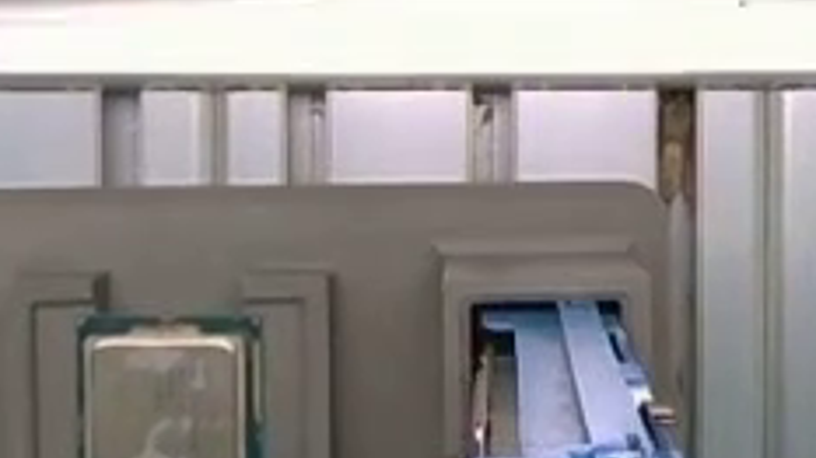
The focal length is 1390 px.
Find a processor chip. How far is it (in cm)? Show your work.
Location: (166, 407)
Opposite edges: (78, 407), (260, 407)
Size in pixels = 260 − 78 = 182 px
Real size ≈ 3.7 cm
Distance = focal length × real size / size in pixels = 1390 × 3.7 / 182 = 28.3 cm
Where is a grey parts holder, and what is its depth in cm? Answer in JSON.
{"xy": [344, 253], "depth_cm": 29.0}
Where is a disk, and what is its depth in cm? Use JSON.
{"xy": [572, 393], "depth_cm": 19.3}
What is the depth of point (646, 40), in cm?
30.0
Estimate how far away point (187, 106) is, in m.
0.30
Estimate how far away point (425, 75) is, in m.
0.30
